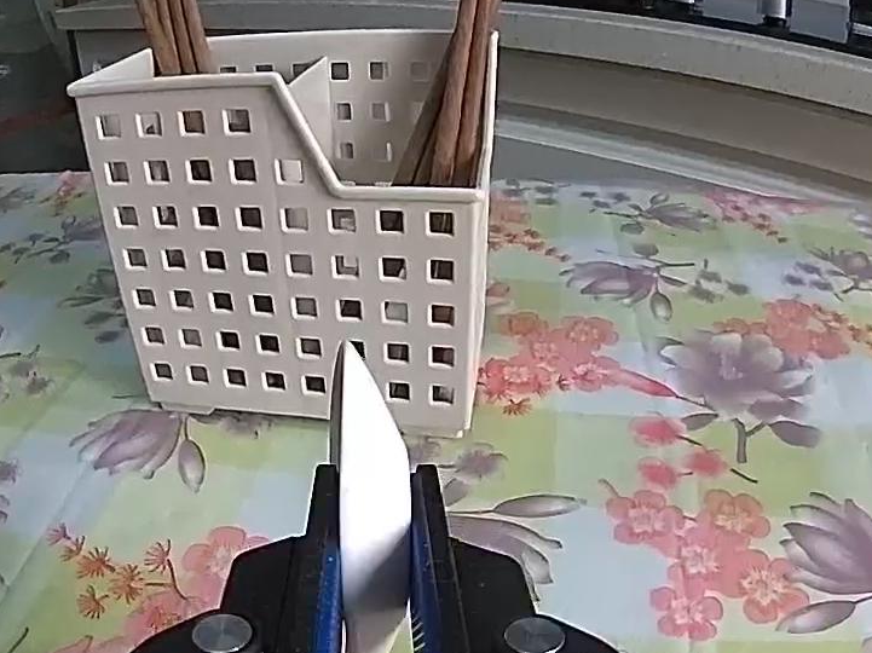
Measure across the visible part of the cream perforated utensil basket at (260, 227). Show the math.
Real span: about 16.1 cm
Edges: (267, 412), (283, 33)
Span in pixels = sqrt((283 - 267)^2 + (412 - 33)^2) = 379 px
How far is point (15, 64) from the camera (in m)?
1.397
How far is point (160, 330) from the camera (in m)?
0.302
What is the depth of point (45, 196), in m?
0.586
